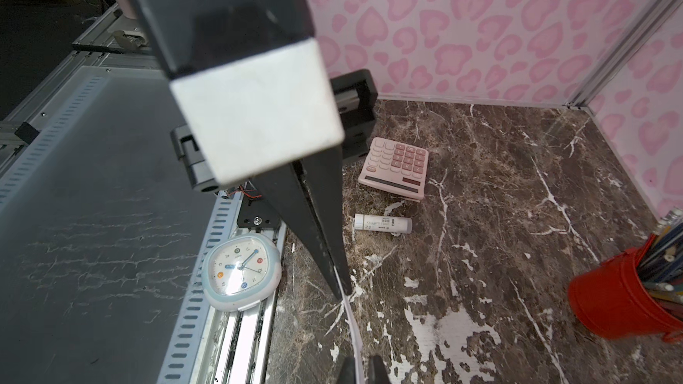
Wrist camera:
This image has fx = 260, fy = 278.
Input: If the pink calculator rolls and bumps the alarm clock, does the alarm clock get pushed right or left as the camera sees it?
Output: left
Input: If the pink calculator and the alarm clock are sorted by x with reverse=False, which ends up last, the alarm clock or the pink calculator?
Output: the pink calculator
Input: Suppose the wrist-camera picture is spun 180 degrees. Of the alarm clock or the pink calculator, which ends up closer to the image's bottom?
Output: the pink calculator
